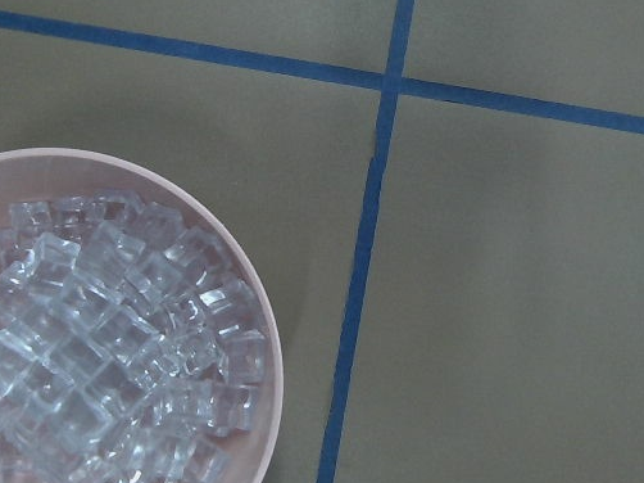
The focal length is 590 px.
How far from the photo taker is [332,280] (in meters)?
0.352

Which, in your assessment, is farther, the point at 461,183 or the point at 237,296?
the point at 461,183

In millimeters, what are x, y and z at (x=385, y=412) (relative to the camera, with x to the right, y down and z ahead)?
(38, 102, 351)

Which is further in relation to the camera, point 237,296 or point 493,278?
point 493,278

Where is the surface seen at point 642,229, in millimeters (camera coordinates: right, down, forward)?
(191, -7, 347)

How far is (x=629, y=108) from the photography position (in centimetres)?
34.7

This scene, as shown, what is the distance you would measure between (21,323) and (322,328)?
159 mm

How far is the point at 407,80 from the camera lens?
351mm

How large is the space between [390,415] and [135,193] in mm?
192

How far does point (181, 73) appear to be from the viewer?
35.5 cm

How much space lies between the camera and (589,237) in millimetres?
348

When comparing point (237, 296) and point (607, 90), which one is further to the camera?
point (607, 90)

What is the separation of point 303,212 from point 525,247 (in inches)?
5.26

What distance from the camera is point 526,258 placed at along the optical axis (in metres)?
0.349

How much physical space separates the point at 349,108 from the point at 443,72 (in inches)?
2.35

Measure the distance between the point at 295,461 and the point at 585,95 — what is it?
277mm

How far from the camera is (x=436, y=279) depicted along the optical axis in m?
0.351

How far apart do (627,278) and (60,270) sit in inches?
12.43

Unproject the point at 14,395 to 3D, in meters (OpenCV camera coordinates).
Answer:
(-0.150, 0.075, 0.294)

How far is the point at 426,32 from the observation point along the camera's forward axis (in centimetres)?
35.1

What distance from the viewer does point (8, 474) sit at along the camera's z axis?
30.8 centimetres
